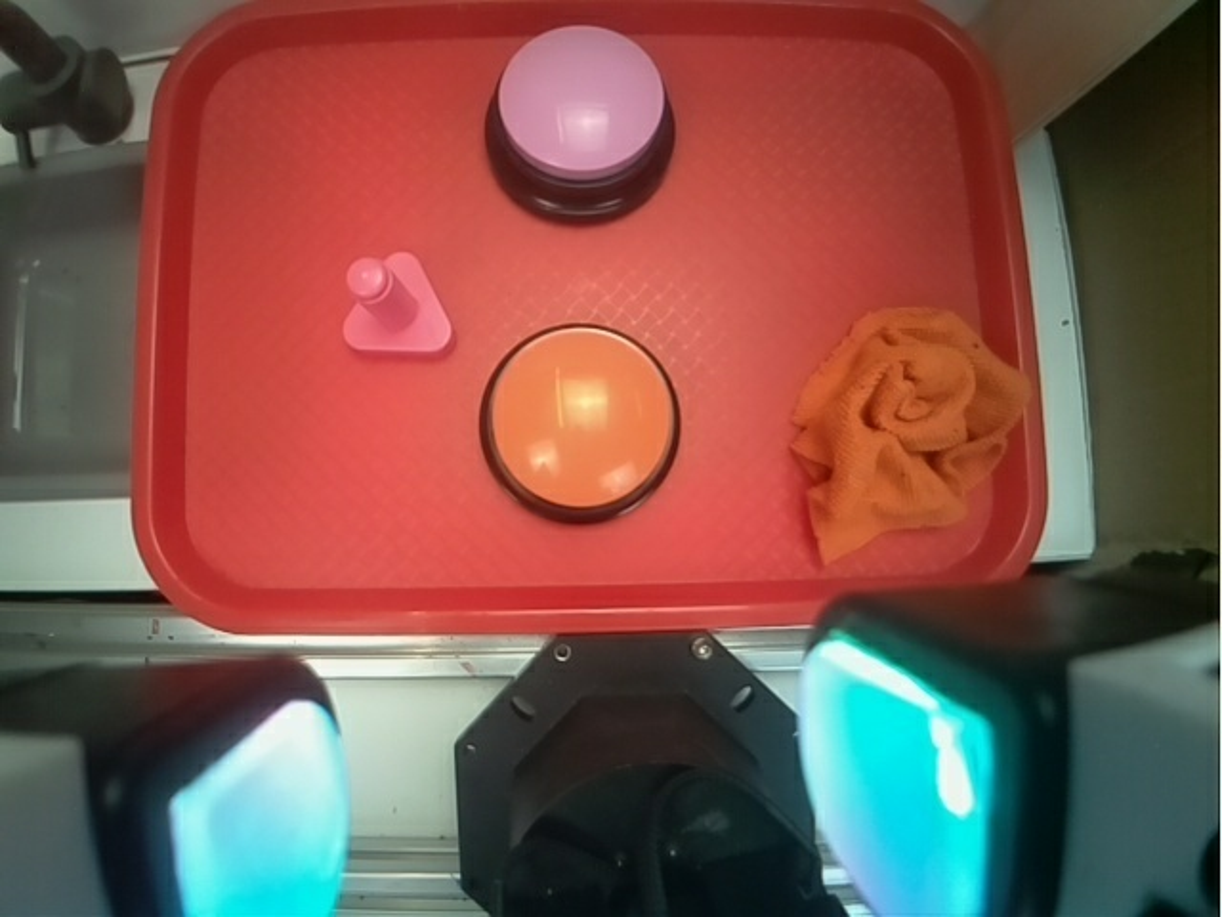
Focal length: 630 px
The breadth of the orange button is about 8 centimeters.
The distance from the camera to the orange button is 24 centimeters.
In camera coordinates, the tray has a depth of 27 centimeters.
